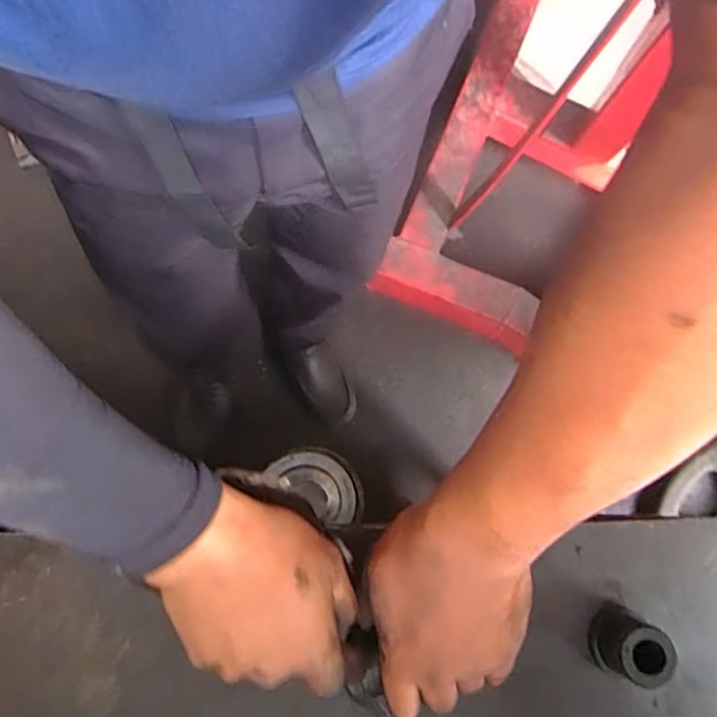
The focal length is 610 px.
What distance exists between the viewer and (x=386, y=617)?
377mm

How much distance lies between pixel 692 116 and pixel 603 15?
177.5cm

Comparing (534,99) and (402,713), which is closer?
(402,713)

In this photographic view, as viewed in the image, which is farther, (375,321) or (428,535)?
(375,321)

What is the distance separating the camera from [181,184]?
1.644 ft

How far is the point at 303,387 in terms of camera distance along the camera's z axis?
1.248 meters

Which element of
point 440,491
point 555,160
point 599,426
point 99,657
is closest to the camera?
point 599,426

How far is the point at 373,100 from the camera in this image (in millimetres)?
491

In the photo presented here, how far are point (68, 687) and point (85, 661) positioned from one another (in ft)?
0.061

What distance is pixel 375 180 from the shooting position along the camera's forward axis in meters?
0.593

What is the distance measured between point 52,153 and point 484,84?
0.968 meters

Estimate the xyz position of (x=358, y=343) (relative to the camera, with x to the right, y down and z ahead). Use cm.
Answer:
(-0.1, -3.1, 128.6)

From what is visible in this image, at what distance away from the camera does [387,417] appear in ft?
4.163

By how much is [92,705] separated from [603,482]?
387mm

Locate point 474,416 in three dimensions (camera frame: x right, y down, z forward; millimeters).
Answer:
(249, 124, 1303)

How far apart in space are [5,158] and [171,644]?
4.970 ft

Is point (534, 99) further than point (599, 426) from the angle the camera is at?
Yes

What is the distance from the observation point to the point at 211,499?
32.0 centimetres

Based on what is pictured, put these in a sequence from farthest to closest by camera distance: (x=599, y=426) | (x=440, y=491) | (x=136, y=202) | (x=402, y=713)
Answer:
1. (x=136, y=202)
2. (x=402, y=713)
3. (x=440, y=491)
4. (x=599, y=426)

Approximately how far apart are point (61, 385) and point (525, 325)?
0.955m

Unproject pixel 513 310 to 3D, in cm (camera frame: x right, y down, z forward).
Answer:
(28.9, -8.9, 112.8)

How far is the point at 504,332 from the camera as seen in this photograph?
3.768ft

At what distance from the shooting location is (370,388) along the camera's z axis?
127.5 cm
